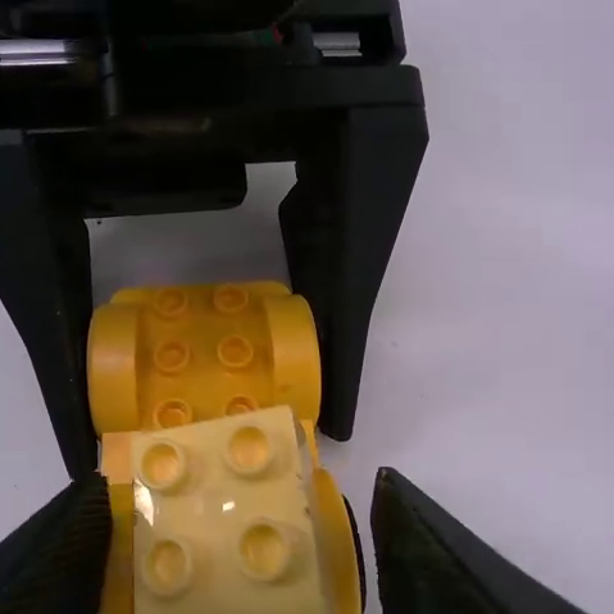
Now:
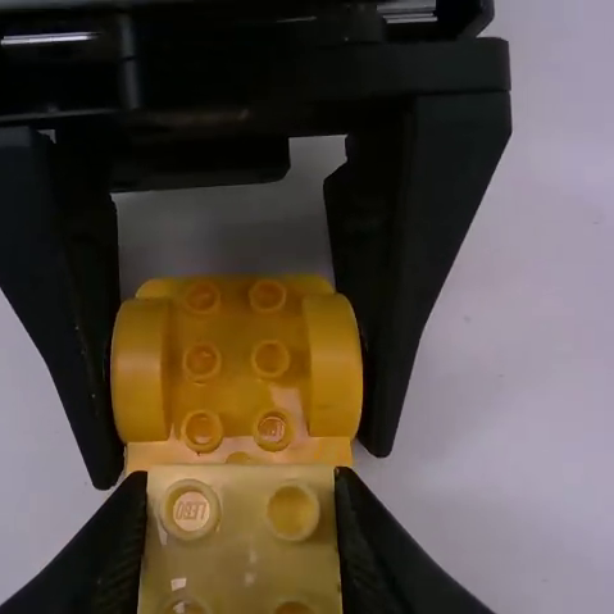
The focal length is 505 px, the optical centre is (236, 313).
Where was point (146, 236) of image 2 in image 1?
[118, 264]
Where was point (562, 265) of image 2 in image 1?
[486, 295]
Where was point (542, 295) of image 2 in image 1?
[469, 320]
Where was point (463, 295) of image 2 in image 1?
[398, 319]
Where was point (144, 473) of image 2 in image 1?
on the gripper
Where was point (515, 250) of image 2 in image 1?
[445, 282]
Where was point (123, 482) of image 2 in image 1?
on the gripper
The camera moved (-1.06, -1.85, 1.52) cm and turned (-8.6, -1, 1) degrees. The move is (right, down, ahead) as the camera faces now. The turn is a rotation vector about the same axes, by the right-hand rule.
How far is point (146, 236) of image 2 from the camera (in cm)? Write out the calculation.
Match in image 1: (118, 264)
Lens distortion: small
Without the rotation = (118, 264) rotated by (8.6, 1, -1) degrees = (123, 188)
Disparity in y = 188 - 236 = -48 px
Pixels from centre = 188 - 313 = -125 px
Depth = (focal length × move down - pixels from centre × move ahead) / disparity = (505 × (-1.85) - (-125) × 1.52) / (-48) = (-934.25 - (-190)) / (-48) = -744.25 / (-48) = 15.5 cm
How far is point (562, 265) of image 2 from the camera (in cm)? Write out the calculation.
Match in image 1: (486, 295)
Lens distortion: small
Without the rotation = (486, 295) rotated by (8.6, 1, -1) degrees = (501, 213)
Disparity in x = 501 - 562 = -61 px
Pixels from centre = 501 - 236 = 265 px
Depth = (focal length × move right - pixels from centre × move ahead) / disparity = (505 × (-1.06) - 265 × 1.52) / (-61) = (-535.3 - 402.8) / (-61) = -938.1 / (-61) = 15.4 cm
